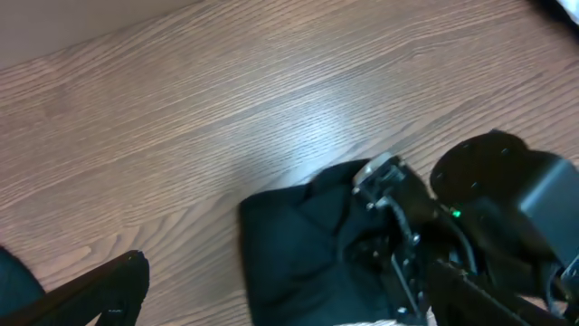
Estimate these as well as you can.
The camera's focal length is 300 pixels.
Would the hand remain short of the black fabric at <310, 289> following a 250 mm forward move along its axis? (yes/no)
no

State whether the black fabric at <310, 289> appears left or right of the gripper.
right

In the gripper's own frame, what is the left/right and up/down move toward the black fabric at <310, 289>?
24 mm to the right, then 229 mm down

